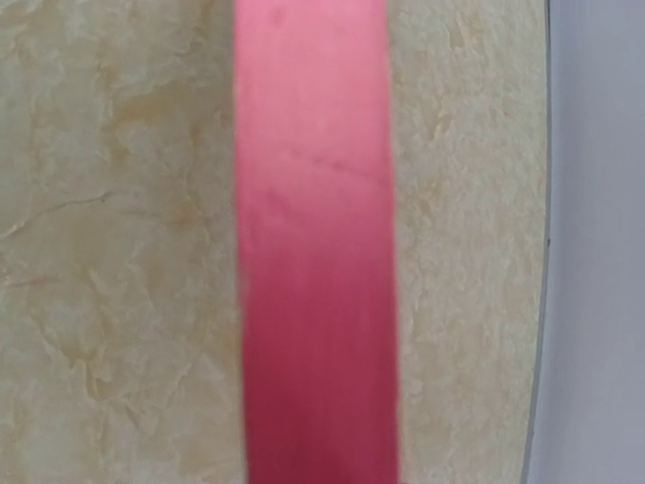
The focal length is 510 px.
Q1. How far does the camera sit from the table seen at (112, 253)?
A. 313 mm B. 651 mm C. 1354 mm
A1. A

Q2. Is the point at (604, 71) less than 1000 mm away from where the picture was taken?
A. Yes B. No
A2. A

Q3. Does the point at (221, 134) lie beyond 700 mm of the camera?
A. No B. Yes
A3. A

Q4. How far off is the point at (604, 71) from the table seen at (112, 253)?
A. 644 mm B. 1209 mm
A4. A

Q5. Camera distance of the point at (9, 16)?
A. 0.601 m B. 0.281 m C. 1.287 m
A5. B

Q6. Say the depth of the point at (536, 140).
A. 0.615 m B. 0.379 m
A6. A

